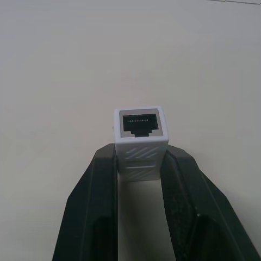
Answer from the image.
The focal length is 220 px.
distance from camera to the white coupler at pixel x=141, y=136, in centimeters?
Approx. 8.2 cm
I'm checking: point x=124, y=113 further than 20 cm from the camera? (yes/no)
No
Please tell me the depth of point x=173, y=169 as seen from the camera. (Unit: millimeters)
Approx. 75 mm
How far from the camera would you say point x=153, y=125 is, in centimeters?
Approx. 8.4 cm
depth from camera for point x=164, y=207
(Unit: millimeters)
Approx. 85 mm
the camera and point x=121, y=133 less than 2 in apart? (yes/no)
No
